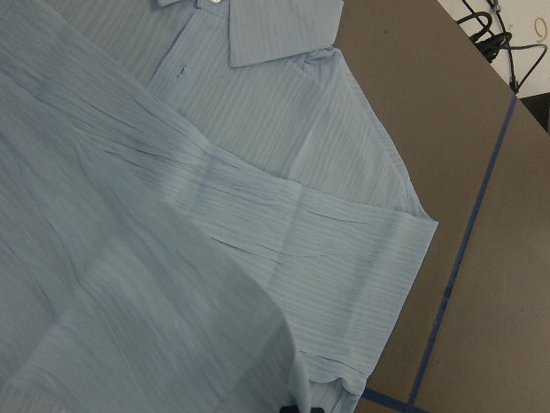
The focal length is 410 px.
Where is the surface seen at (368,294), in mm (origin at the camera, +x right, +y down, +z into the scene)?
(88, 82, 385)

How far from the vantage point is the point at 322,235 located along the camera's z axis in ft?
1.203

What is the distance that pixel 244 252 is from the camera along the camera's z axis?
1.067ft

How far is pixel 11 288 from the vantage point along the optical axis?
8.94 inches

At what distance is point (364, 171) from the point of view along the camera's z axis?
393 mm

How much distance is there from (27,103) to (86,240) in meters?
0.093

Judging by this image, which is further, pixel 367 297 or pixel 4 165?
pixel 367 297

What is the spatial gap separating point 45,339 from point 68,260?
0.150ft

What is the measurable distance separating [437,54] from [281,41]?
204mm

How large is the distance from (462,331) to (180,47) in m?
0.424

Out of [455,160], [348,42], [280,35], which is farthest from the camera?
[455,160]

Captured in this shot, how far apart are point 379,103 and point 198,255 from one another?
0.863 ft

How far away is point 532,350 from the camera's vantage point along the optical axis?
0.554 m

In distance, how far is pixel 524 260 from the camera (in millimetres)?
542

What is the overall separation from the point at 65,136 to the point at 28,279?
86 millimetres

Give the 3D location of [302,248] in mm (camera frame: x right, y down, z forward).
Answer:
(24, 36, 355)

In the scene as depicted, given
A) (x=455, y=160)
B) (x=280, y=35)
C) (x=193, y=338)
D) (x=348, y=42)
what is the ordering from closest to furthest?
(x=193, y=338) → (x=280, y=35) → (x=348, y=42) → (x=455, y=160)

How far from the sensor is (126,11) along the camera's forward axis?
280 millimetres

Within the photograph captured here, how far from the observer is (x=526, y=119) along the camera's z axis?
1.769 ft

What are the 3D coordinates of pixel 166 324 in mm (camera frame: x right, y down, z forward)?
(-56, 62, 215)

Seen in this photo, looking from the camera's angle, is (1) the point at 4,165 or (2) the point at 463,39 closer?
(1) the point at 4,165

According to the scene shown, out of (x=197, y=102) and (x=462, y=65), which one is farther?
(x=462, y=65)

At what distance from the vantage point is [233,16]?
321mm
